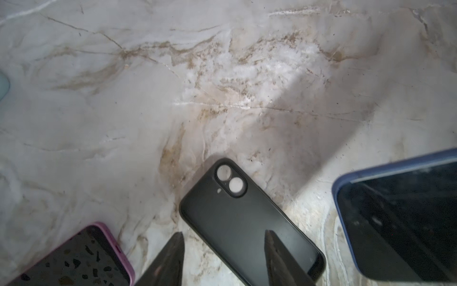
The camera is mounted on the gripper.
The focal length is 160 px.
> how far to the purple-cased phone from the fingertips
15 centimeters
> how far to the case from the fingertips
8 centimeters
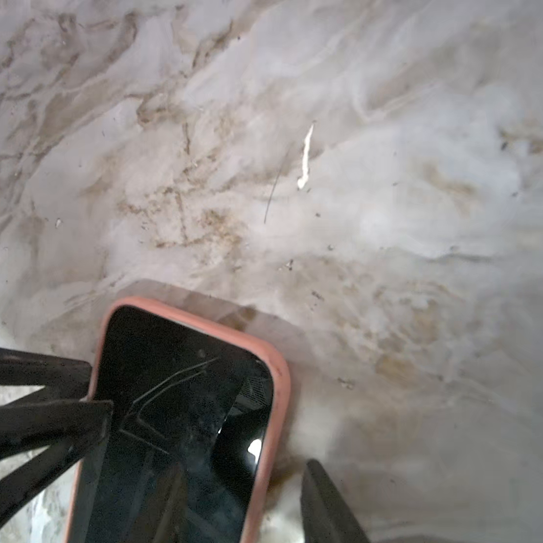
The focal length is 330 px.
> how far to the salmon-pink phone case at 281,387 from the fingertips
3 centimeters
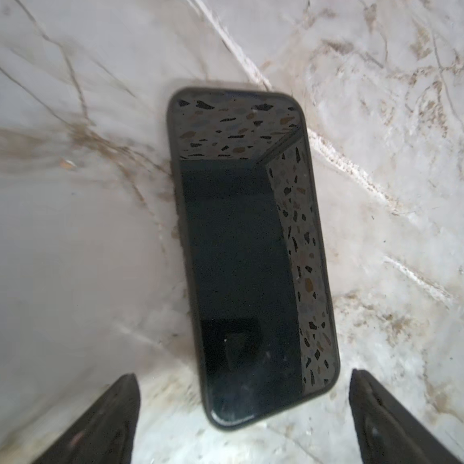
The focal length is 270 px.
> how far to the black phone from the fingertips
6 centimeters
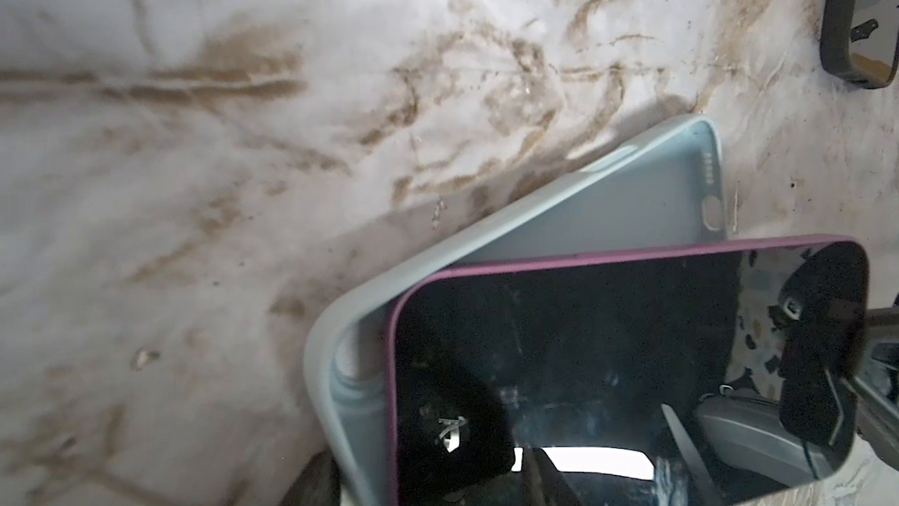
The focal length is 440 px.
> how far to the purple phone at 624,392 from the fingertips
6 centimeters
